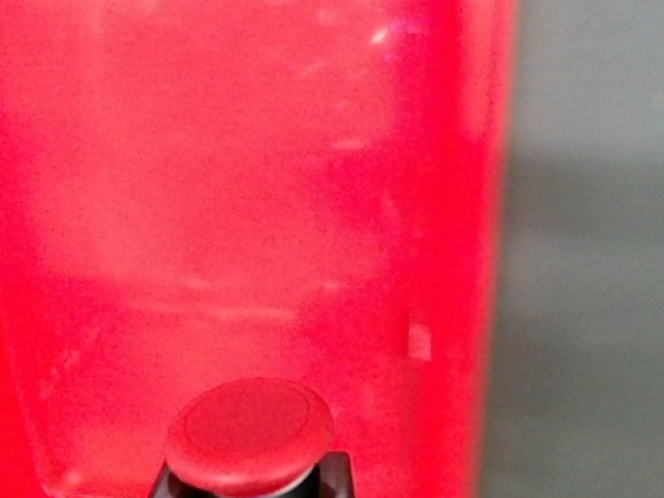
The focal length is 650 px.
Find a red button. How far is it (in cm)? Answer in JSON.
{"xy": [249, 436], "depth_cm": 13.7}
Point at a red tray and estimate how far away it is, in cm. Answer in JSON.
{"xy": [185, 114], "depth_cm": 28.4}
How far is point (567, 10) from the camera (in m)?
0.247
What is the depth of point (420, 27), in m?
0.255
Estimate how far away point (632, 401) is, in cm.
30.5
